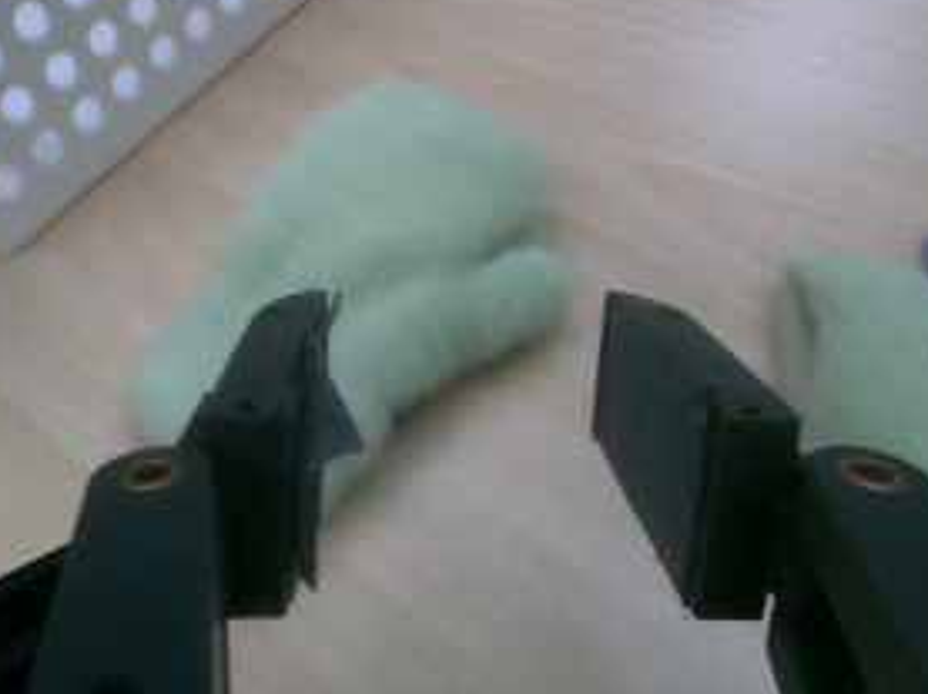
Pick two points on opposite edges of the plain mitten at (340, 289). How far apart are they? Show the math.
Physical size ≈ 6.5 cm
Edges: (239, 218), (461, 374)
Size in pixels = √((461 − 239)² + (374 − 218)²) = 271 px
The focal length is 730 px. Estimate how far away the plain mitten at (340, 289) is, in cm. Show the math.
Depth = focal length × physical size ÷ size in pixels = 730 × 6.5 ÷ 271 = 17.5 cm
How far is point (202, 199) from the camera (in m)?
0.212
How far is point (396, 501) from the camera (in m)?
0.155
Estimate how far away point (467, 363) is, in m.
0.162
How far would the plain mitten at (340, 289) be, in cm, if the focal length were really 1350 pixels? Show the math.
Depth = focal length × physical size ÷ size in pixels = 1350 × 6.5 ÷ 271 = 32.4 cm
